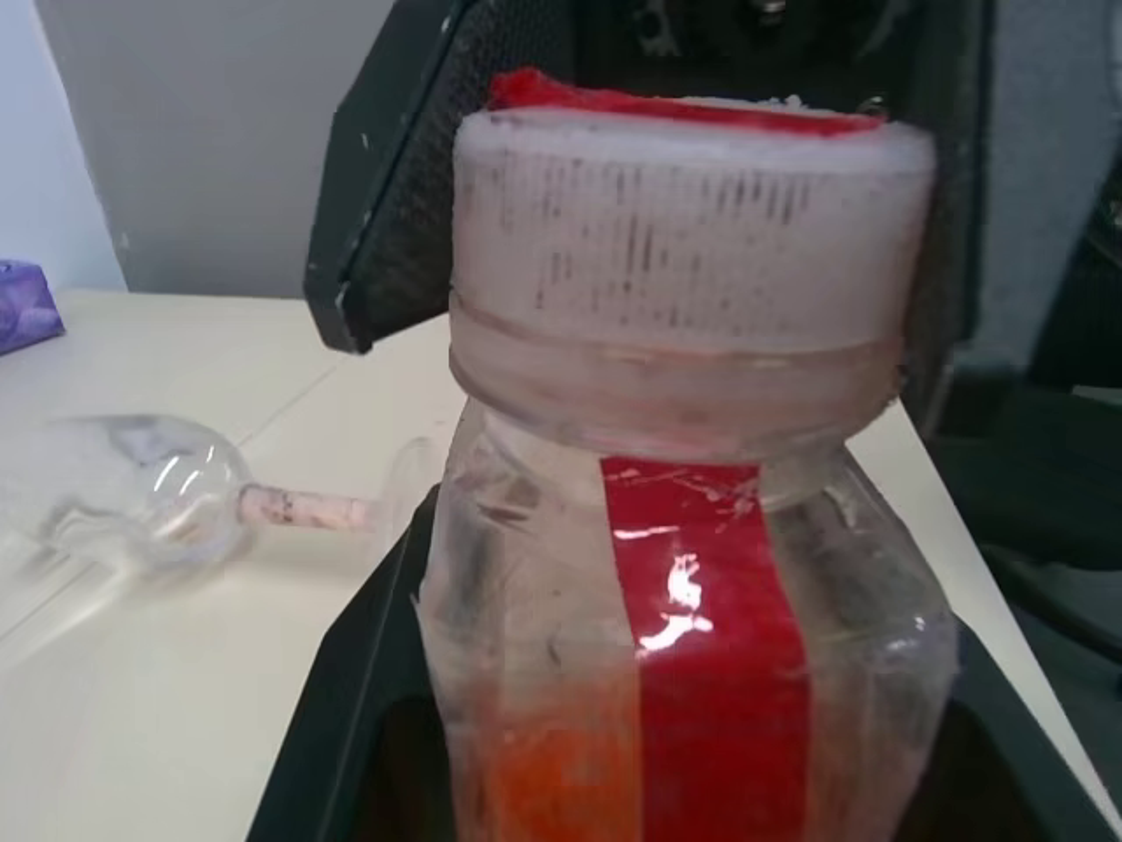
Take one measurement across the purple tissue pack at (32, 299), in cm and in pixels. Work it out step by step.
Actual size: about 6.8 cm
Edges: (32, 264), (32, 342)
Apparent size = 342 - 264 = 78 px
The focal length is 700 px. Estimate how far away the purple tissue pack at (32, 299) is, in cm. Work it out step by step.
Distance = focal length * actual size / apparent size = 700 * 6.8 / 78 = 61.0 cm
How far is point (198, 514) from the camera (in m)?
0.299
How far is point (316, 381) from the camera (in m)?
0.493
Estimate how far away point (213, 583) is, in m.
0.298
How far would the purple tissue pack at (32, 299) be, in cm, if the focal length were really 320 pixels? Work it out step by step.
Distance = focal length * actual size / apparent size = 320 * 6.8 / 78 = 27.9 cm
